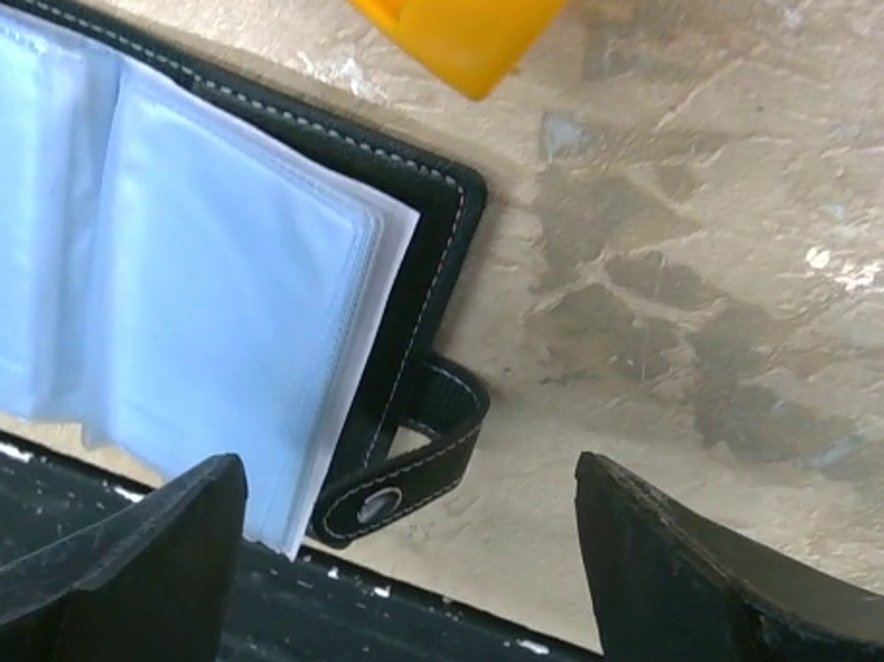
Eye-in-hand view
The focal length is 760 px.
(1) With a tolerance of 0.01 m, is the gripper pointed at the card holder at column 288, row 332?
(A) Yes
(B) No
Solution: (B) No
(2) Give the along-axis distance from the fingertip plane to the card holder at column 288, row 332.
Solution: 0.018 m.
